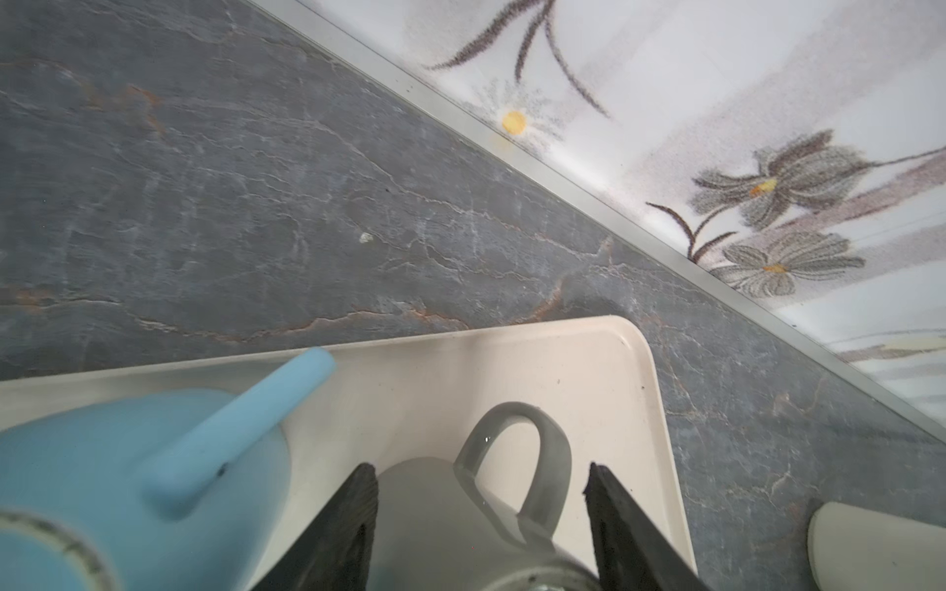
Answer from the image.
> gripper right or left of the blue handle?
Right.
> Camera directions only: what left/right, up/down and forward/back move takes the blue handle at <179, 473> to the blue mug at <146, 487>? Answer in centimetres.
Left: 0.2 centimetres; down: 0.0 centimetres; back: 0.5 centimetres.
